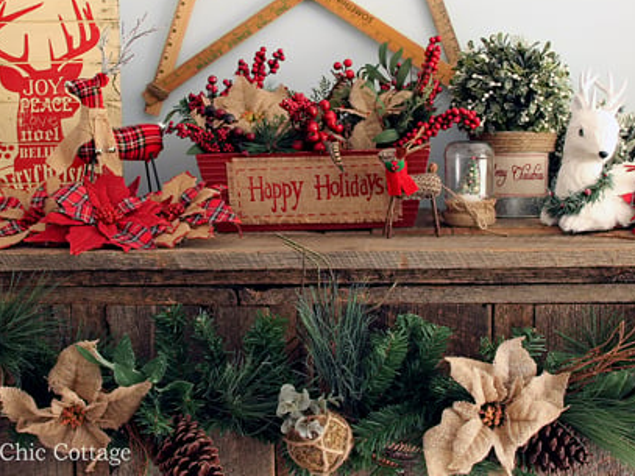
Tell me if the snow globe jar at (470,184) is wider than 0.06 m. Reply YES or NO.

YES

How big is the snow globe jar at (470,184) along its longest side? Tell me briefly.

It measures roughly 0.14 m.

